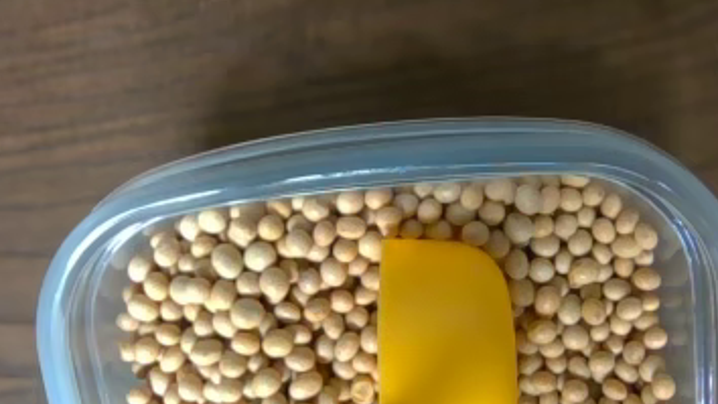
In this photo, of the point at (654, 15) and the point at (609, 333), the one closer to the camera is the point at (609, 333).
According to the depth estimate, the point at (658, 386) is 0.157 meters from the camera.
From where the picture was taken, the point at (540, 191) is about 0.155 meters away.
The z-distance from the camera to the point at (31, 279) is 0.230 meters.
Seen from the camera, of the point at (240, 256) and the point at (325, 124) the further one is the point at (325, 124).
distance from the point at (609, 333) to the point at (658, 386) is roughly 0.018 meters
